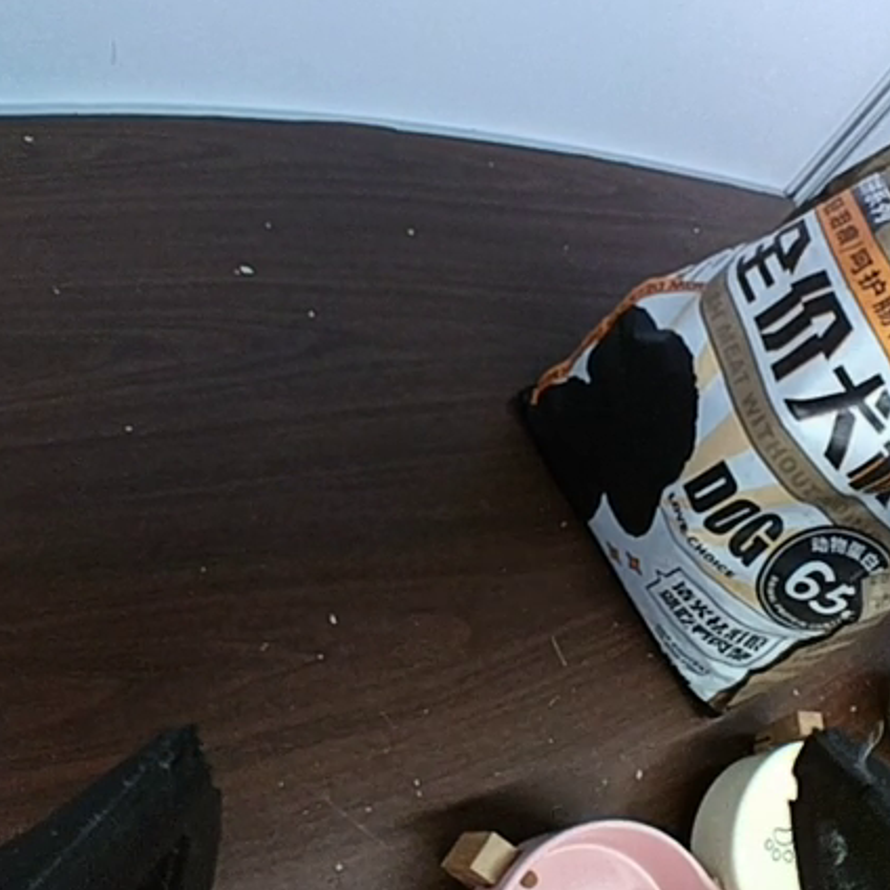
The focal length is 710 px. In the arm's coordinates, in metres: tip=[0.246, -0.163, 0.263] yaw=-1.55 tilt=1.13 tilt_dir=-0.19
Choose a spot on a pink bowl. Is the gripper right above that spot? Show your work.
Pink bowl: at (603, 857)
Going straight down, the gripper lands at: (284, 832)
Offset right in the picture ≈ 0.150 m
Offset up in the picture ≈ -0.005 m
Picture right, in the arm's axes = (cos(yaw), sin(yaw)) = (cos(-1.55), sin(-1.55)) = (0.021, -1.000)
Picture up, in the arm's axes = (-sin(yaw), cos(yaw)) = (1.000, 0.021)
Move = offset right × picture right + offset up × picture up = 0.150 × (0.021, -1.000) + (-0.005) × (1.000, 0.021) = (-0.002, -0.150) m
New position = tip + move = (0.246, -0.163) + (-0.002, -0.150) = (0.244, -0.313) m
Distance to move = √((-0.002)² + (-0.150)²) = 0.150 m
Lined up (within 0.02 m)? 0.150 ≥ 0.02, so no
